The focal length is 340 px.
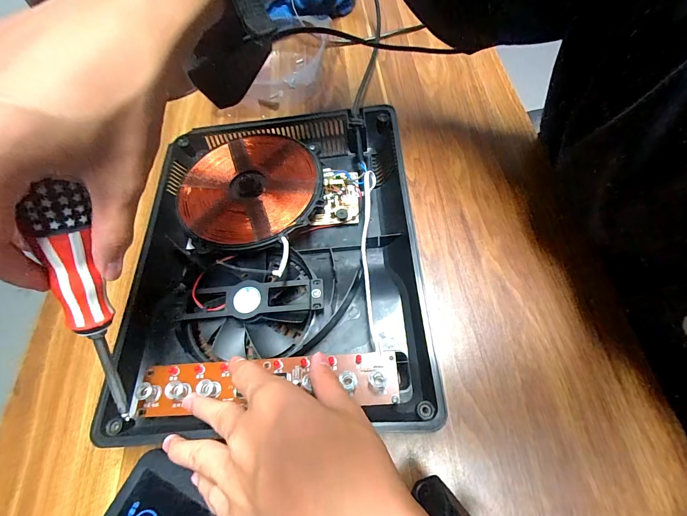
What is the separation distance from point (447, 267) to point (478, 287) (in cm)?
3.6

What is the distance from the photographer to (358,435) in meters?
0.172

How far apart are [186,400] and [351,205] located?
0.241 meters

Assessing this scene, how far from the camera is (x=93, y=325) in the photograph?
20.4 cm

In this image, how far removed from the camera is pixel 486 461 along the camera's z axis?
0.882 feet

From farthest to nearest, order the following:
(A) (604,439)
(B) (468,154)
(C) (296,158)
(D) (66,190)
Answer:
(B) (468,154) > (C) (296,158) > (A) (604,439) > (D) (66,190)

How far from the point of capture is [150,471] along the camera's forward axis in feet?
0.913

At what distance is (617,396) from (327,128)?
39.0cm

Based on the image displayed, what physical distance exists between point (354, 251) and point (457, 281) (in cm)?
10.8

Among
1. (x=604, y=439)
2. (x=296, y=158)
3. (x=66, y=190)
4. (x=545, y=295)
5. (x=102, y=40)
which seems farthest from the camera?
(x=296, y=158)

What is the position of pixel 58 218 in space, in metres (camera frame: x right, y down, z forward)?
(-0.147, -0.020, 0.174)

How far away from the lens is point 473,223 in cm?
36.8

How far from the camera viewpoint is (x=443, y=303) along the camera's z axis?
332 mm

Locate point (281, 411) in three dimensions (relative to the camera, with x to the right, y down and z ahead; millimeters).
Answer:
(-33, 82, 180)

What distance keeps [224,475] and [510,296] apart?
0.923ft

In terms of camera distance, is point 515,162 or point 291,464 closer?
point 291,464

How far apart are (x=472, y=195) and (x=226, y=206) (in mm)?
273

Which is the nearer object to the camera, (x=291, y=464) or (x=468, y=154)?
(x=291, y=464)

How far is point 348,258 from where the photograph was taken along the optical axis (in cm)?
35.0

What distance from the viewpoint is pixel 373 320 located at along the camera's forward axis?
305 millimetres

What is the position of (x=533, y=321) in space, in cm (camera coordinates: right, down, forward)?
(17.7, 5.9, 31.4)

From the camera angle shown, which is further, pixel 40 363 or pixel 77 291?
pixel 40 363

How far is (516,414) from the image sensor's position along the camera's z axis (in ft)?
0.927
